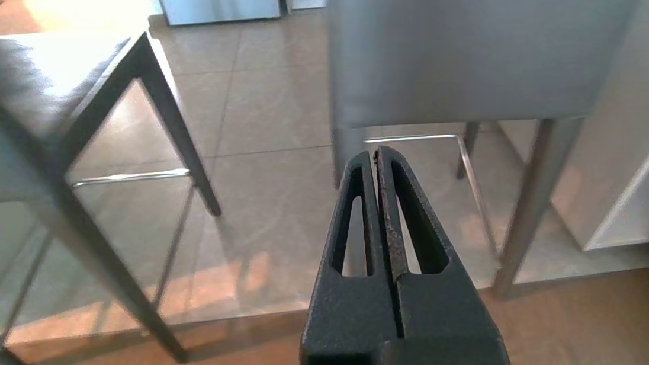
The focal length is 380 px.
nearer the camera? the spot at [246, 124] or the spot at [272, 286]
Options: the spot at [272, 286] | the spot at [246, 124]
the spot at [272, 286]

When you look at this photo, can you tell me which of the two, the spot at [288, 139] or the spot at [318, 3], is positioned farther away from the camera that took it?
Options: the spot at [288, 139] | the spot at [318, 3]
the spot at [318, 3]

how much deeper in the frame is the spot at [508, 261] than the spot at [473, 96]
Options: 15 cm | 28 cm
28 cm

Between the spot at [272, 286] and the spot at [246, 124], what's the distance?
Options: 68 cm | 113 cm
68 cm

